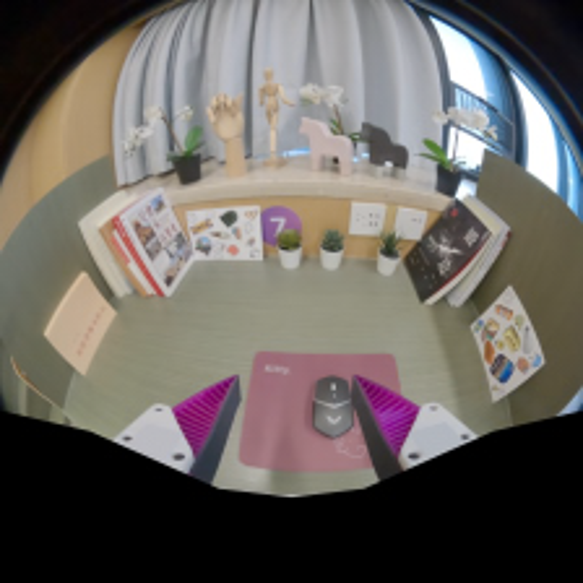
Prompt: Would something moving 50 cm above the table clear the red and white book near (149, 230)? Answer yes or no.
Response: yes

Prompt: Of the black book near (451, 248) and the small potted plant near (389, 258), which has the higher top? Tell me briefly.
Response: The black book is taller.

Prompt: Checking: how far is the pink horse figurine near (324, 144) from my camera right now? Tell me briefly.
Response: It's about 48.7 cm away.

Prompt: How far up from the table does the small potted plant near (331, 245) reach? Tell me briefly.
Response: It's 9.3 cm tall.

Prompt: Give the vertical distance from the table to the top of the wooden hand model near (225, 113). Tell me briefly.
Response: It reaches 43.4 cm.

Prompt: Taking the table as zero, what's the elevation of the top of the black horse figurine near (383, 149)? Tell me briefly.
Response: It reaches 35.1 cm.

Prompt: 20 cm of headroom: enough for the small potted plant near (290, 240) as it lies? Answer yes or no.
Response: yes

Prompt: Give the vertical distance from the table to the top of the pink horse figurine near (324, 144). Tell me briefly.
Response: It reaches 34.3 cm.

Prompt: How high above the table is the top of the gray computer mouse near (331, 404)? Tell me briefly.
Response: Its top is 3.6 cm up.

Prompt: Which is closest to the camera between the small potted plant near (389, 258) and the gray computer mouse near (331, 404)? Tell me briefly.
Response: That would be the gray computer mouse.

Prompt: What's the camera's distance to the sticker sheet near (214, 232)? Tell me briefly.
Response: It's about 58.4 cm away.

